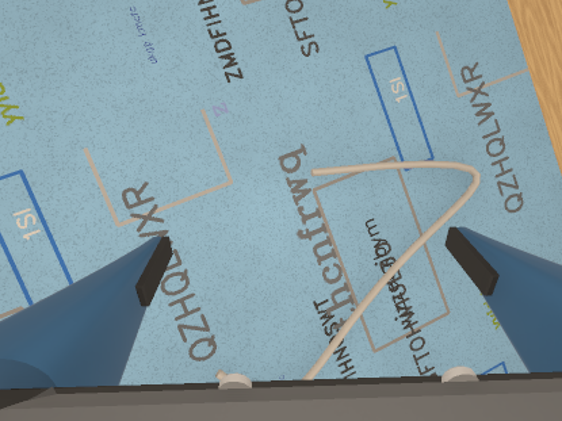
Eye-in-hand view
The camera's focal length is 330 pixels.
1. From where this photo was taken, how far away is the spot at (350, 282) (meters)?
0.213 m
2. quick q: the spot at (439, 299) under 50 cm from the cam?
yep
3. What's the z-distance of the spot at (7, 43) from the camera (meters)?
0.170 m
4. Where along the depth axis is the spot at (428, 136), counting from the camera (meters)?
0.220 m
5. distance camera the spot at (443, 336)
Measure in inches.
9.0 in
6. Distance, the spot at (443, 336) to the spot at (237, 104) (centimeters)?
20.7 cm
